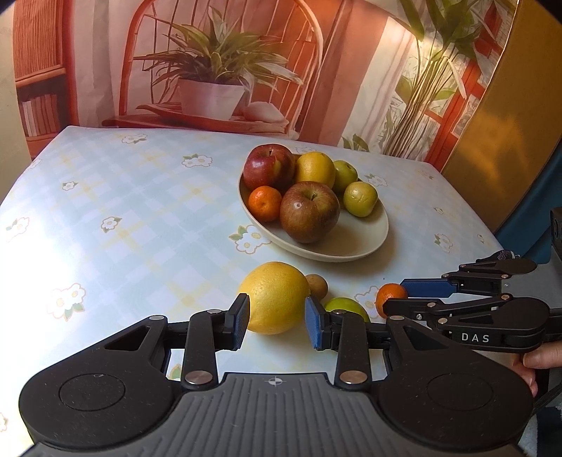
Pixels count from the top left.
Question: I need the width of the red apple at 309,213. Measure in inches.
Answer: 2.6 inches.

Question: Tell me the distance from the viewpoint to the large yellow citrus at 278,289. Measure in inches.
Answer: 7.4 inches.

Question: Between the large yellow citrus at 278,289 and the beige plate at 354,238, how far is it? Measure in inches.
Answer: 6.5 inches.

